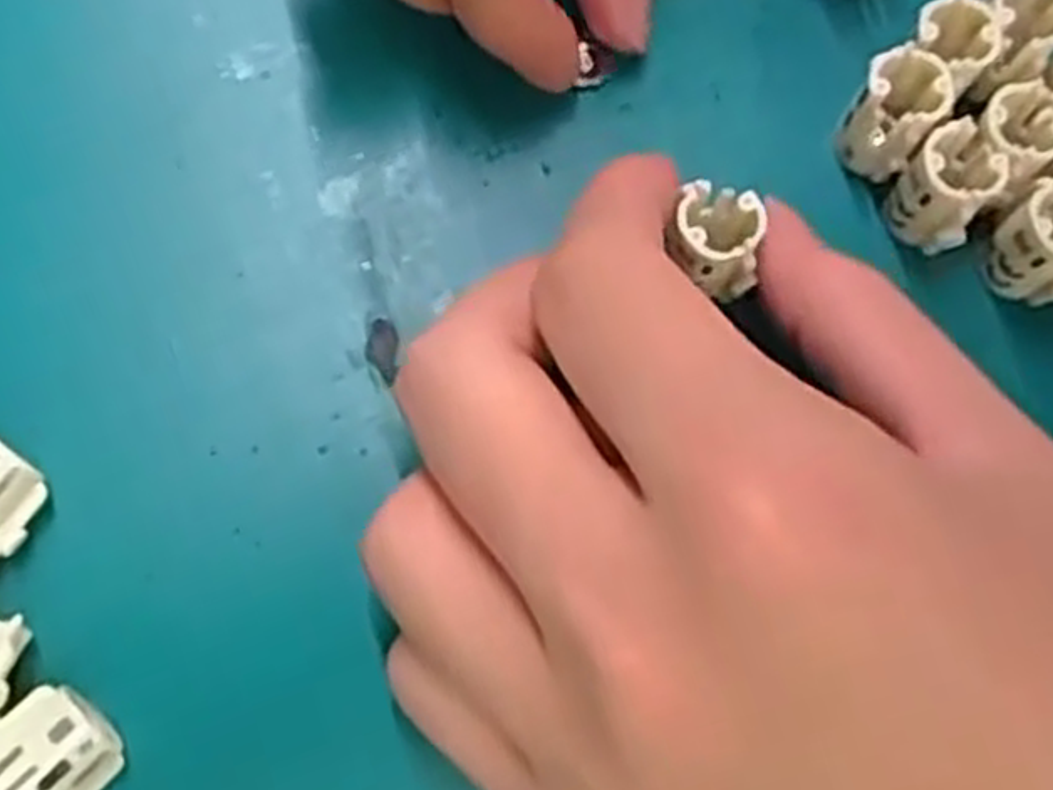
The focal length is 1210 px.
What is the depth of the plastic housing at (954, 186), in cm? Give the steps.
Edges: (997, 134), (899, 243)
True size ~ 2.6 cm
Apparent size = sqrt((997 - 899)**2 + (243 - 134)**2) = 147 px
Distance = focal length * true size / apparent size = 1210 * 2.6 / 147 = 21.4 cm
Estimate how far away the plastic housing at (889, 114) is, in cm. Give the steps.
Edges: (939, 56), (843, 165)
True size ~ 2.6 cm
Apparent size = sqrt((939 - 843)**2 + (165 - 56)**2) = 145 px
Distance = focal length * true size / apparent size = 1210 * 2.6 / 145 = 21.7 cm
